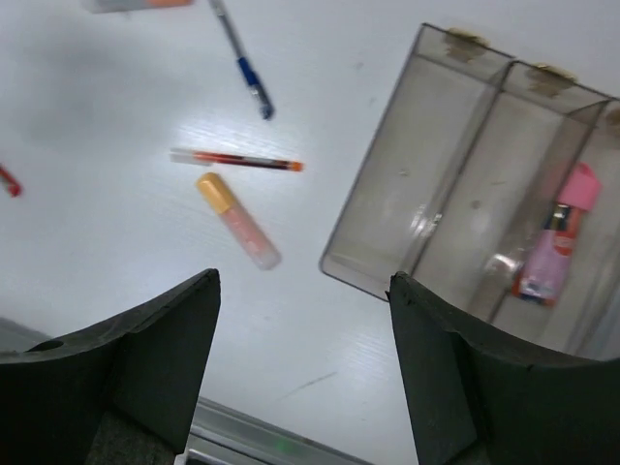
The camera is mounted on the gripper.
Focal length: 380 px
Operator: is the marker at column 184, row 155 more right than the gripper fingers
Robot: Nope
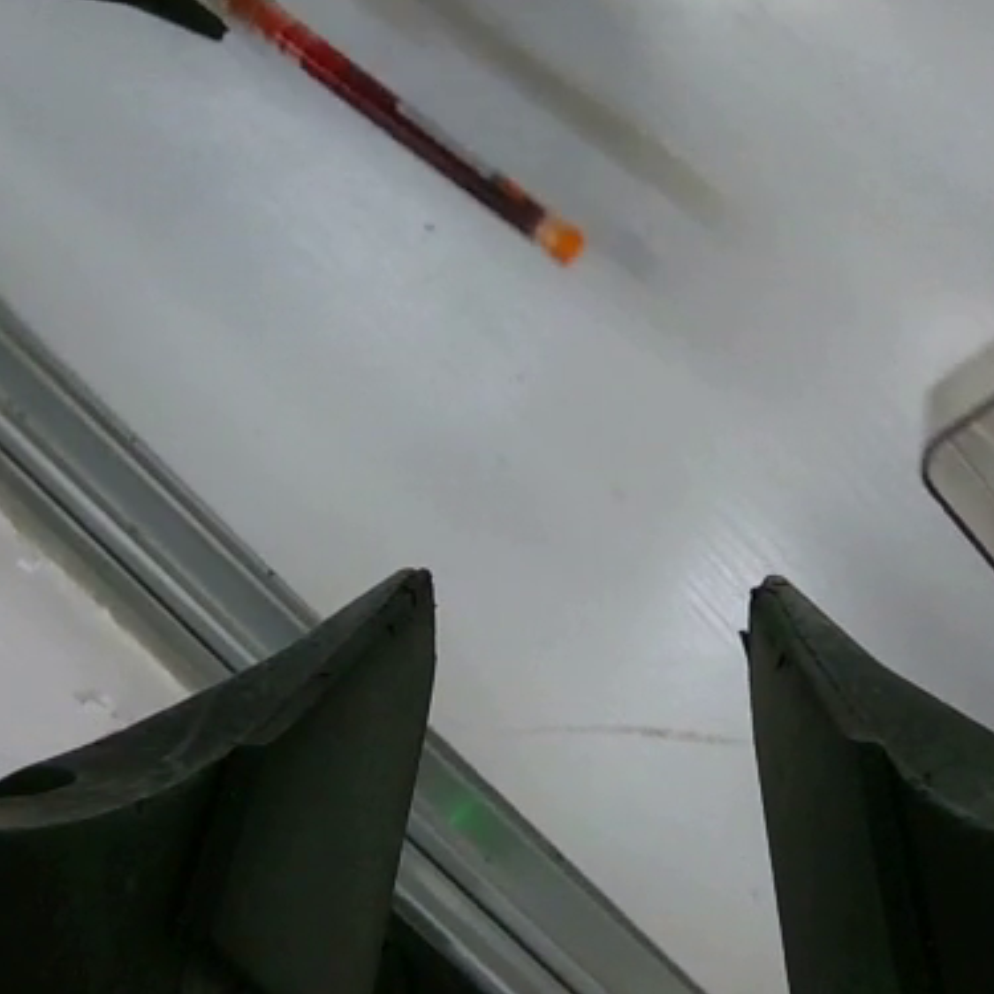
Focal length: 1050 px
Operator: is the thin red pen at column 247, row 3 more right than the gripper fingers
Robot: Nope
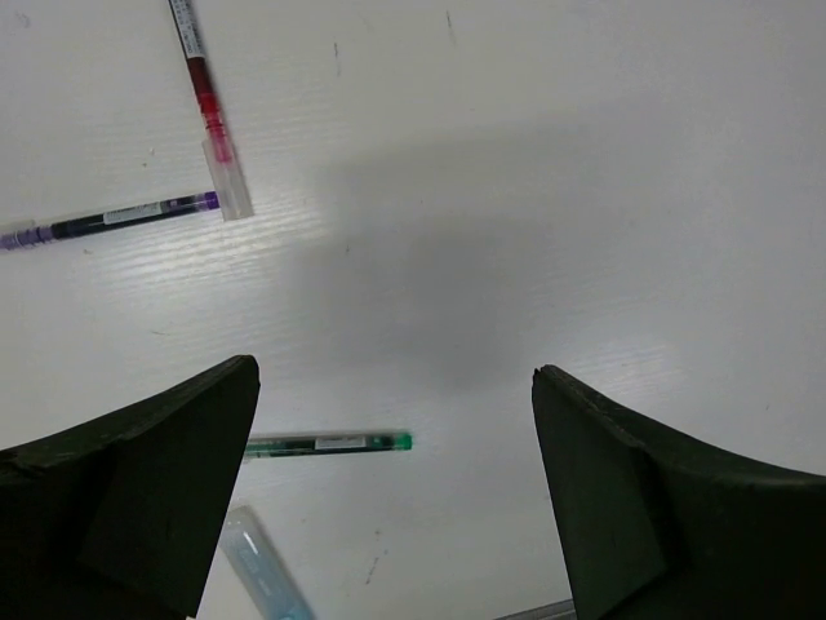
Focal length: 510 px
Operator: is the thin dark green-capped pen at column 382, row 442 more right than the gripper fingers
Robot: Nope
